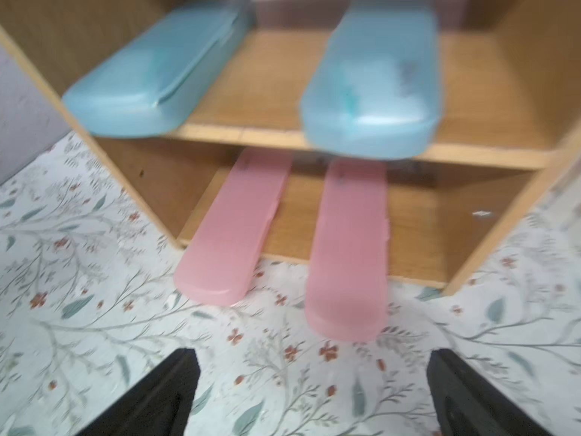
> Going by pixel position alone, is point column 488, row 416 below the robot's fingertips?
Yes.
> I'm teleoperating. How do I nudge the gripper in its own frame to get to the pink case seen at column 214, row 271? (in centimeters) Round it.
Shift 10 cm left, 7 cm down and 15 cm forward.
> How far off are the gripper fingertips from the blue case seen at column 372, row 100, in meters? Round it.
I estimate 0.12 m.
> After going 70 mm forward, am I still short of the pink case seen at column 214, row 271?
yes
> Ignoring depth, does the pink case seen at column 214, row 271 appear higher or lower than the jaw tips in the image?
The pink case seen at column 214, row 271 is higher in the image.
